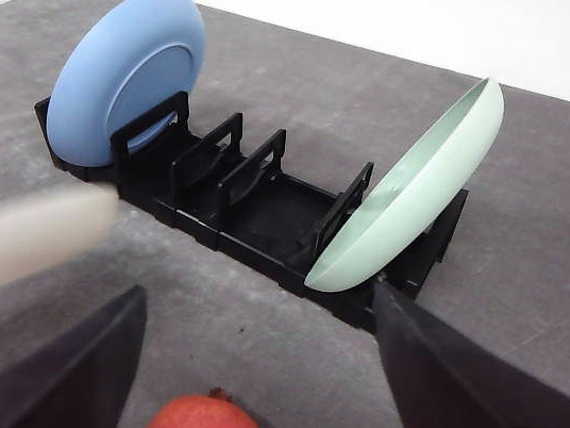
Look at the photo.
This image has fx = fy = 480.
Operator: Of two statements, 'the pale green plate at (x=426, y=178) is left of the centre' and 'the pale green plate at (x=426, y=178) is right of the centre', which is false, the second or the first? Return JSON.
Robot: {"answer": "the first"}
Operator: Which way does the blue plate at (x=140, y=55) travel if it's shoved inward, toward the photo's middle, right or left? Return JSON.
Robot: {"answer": "right"}
